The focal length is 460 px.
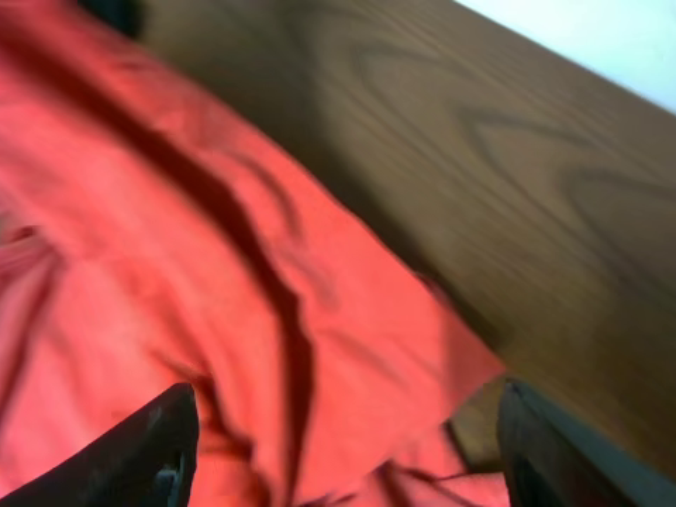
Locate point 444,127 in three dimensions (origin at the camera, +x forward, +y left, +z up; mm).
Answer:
(355, -83, 98)

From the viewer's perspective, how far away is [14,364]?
294 millimetres

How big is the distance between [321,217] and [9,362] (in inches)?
8.76

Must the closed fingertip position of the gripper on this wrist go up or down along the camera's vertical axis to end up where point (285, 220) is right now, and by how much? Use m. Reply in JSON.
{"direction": "up", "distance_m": 0.054}

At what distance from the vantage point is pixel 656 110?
1.148 feet

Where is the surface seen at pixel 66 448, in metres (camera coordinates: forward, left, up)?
(0.271, 0.161, -0.116)

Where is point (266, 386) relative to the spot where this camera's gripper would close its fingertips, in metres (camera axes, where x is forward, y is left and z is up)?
(0.157, 0.040, -0.039)

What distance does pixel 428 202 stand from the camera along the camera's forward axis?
0.33 metres

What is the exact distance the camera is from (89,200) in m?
0.26

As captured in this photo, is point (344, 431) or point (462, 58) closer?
point (344, 431)

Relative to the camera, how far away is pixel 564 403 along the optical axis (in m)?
0.27

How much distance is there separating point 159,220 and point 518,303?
22.9 centimetres

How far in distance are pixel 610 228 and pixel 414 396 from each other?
190 mm

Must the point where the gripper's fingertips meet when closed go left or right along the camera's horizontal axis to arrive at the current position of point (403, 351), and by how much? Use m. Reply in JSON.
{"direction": "right", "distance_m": 0.035}

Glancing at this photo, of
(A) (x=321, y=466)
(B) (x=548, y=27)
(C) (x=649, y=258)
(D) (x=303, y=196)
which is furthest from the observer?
(B) (x=548, y=27)

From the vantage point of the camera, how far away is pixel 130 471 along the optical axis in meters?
0.07

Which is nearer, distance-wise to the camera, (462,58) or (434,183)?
(434,183)

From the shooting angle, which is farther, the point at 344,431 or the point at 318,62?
the point at 318,62

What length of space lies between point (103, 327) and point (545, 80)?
0.38 metres

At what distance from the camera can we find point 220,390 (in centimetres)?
25.9

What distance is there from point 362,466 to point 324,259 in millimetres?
115

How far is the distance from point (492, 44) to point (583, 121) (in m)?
0.10

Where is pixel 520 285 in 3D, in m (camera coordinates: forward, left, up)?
(0.303, -0.122, -0.021)

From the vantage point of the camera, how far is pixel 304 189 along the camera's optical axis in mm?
278

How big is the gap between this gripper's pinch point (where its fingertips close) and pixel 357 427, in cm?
16.5

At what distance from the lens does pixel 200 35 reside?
407 mm

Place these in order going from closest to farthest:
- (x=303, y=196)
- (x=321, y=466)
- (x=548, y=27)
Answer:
(x=321, y=466)
(x=303, y=196)
(x=548, y=27)
